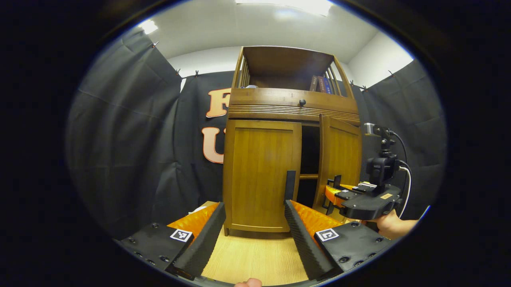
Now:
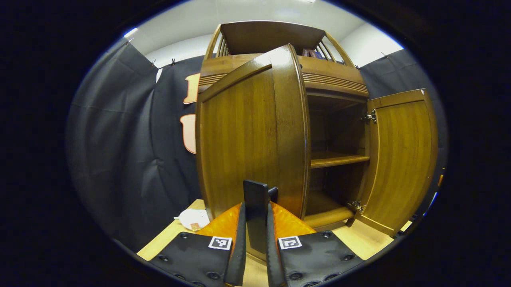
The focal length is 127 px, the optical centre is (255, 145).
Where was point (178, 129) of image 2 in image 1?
[199, 138]
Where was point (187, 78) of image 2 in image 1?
[210, 92]
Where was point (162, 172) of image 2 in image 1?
[179, 173]
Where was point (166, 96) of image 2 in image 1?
[189, 106]
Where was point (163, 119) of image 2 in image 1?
[185, 128]
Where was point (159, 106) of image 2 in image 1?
[183, 115]
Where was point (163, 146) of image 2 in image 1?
[183, 151]
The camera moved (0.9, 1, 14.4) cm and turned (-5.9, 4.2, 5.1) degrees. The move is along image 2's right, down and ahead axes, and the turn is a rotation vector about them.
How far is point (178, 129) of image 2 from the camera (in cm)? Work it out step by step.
Same point in image 1: (199, 138)
Lens distortion: too large to triangulate
Estimated depth ≈ 80.7 cm
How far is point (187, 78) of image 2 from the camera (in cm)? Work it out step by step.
Same point in image 1: (210, 92)
Lens distortion: too large to triangulate
Estimated depth ≈ 77.7 cm
